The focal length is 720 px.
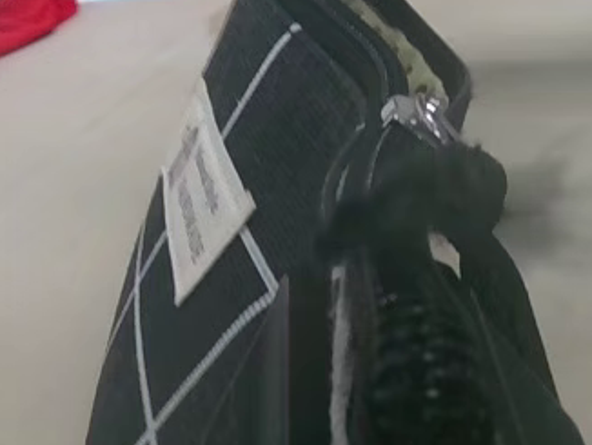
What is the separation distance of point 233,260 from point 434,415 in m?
0.077

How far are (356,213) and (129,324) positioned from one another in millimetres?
110

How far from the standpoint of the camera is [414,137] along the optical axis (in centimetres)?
9.4

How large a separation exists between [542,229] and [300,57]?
0.127m

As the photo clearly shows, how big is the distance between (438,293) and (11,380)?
181 millimetres

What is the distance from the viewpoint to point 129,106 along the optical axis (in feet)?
1.403

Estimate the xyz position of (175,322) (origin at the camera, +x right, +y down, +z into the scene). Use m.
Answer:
(-0.025, 0.020, 0.148)

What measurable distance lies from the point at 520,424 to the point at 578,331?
12.8 cm

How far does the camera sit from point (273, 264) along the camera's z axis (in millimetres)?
123

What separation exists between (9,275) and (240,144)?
16.9 centimetres

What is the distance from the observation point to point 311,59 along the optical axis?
0.128m

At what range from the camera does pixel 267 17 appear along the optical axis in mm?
140

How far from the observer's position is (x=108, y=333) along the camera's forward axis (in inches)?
8.95

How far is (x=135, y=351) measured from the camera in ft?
0.548

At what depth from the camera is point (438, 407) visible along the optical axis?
0.200ft

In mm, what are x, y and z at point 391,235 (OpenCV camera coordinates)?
(11, 1, 80)

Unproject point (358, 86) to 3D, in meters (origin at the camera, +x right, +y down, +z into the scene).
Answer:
(0.010, -0.022, 0.118)

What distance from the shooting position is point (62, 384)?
210 millimetres
